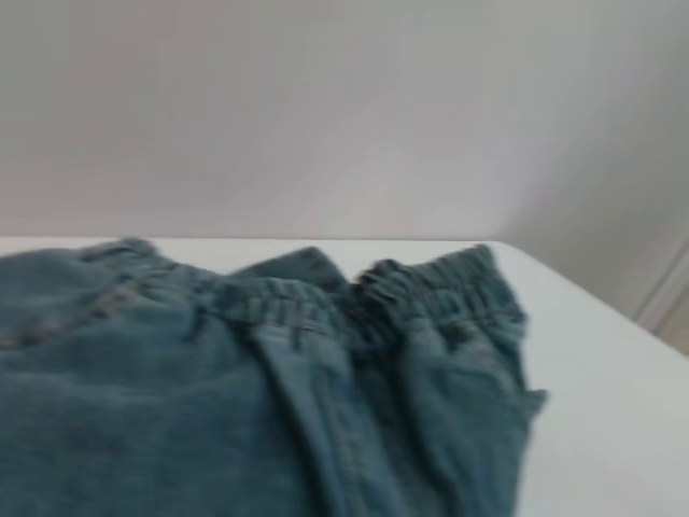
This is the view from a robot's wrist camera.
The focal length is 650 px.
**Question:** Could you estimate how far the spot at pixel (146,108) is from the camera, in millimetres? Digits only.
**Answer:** 354

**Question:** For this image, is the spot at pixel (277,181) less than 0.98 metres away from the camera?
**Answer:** Yep

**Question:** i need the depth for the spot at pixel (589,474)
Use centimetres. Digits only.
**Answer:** 35.1

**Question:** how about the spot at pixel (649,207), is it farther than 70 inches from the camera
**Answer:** Nope

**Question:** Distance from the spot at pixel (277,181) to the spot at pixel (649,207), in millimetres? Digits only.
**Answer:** 718

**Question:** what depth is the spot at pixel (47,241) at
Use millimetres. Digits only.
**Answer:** 352

